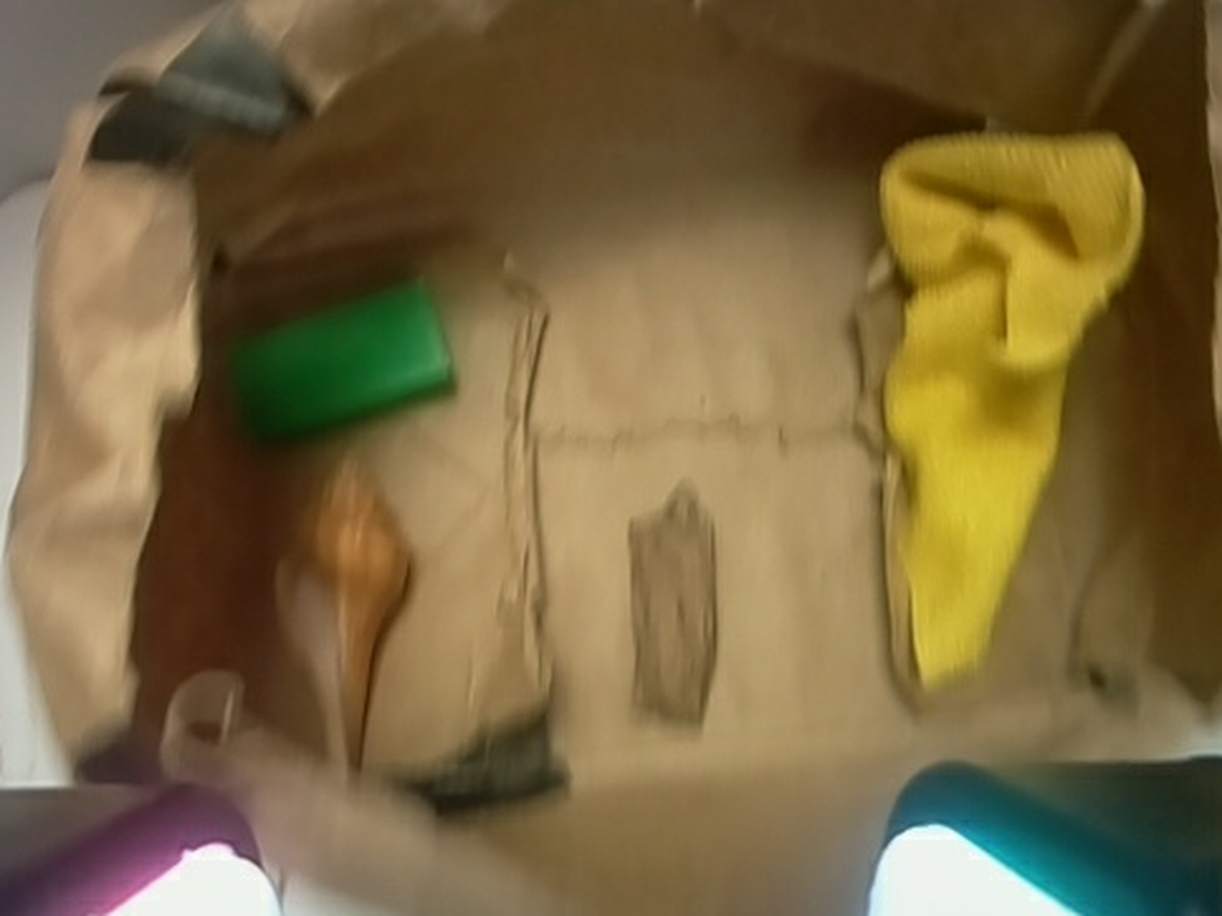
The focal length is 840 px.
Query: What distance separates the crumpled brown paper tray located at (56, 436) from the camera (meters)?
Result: 0.144 m
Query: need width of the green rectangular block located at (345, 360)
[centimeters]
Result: 3.5 cm
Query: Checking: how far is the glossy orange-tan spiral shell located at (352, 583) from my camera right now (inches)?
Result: 8.9 in
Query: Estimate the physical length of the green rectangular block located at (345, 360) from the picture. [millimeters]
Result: 64 mm
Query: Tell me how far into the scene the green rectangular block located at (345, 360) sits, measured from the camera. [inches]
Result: 9.5 in
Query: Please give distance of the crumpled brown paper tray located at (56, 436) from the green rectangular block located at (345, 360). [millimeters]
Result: 108 mm
